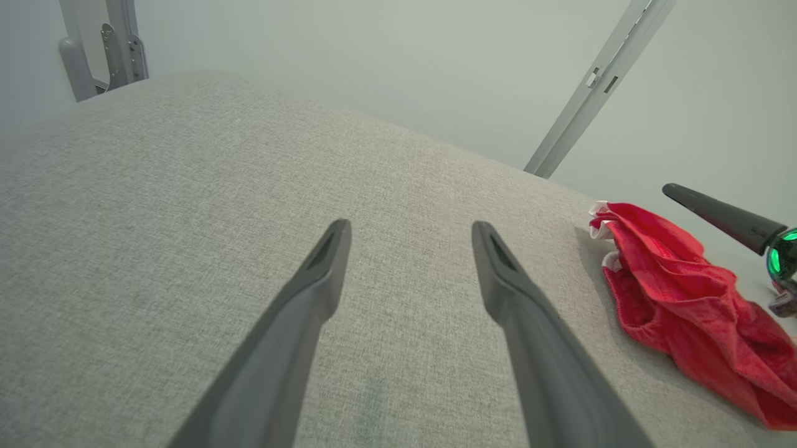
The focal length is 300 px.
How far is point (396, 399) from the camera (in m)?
0.15
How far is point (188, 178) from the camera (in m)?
0.22
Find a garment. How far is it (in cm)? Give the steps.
Pixel: (679, 292)
Edge pixels: (669, 356), (729, 270)
Size in pixels = √((729 - 669)² + (356 - 270)²) = 105 px
Physical size ≈ 7.5 cm
Depth = focal length × physical size / size in pixels = 300 × 7.5 / 105 = 21.4 cm
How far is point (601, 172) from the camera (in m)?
0.72
